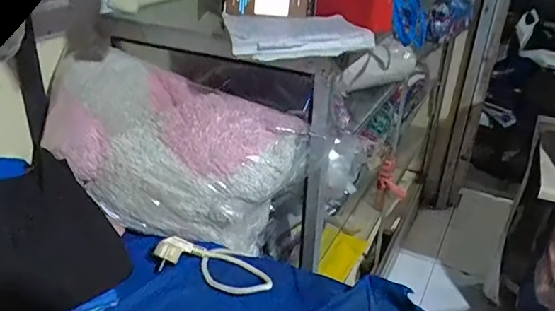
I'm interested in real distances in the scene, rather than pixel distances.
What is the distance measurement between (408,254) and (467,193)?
2.428 feet

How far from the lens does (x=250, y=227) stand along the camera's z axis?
2.605 feet

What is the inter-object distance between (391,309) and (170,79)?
497 millimetres

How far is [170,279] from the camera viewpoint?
0.69 m

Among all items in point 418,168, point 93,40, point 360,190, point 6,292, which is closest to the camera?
point 6,292

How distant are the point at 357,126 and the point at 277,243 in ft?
1.94

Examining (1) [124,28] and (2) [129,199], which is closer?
(2) [129,199]

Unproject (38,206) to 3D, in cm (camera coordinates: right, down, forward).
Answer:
(-30.7, 6.6, 63.3)

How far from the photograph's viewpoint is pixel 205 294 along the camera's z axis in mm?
676

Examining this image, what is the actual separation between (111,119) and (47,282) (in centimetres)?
25.7

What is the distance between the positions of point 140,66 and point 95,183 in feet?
0.68

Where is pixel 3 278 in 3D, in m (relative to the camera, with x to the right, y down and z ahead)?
(-0.310, 0.140, 0.559)

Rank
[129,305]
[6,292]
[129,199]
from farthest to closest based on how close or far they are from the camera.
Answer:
1. [129,199]
2. [129,305]
3. [6,292]

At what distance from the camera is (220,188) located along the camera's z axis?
0.70m

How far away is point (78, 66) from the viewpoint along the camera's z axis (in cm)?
76.1

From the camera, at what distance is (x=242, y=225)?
78.2 cm

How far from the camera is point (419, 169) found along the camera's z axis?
2398 millimetres

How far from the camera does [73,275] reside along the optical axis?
0.60 meters

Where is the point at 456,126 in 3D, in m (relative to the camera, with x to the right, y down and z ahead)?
(0.861, -0.142, 2.376)

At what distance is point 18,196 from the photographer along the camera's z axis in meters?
0.64

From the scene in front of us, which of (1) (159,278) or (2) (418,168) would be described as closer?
(1) (159,278)

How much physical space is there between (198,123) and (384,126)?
101.2cm
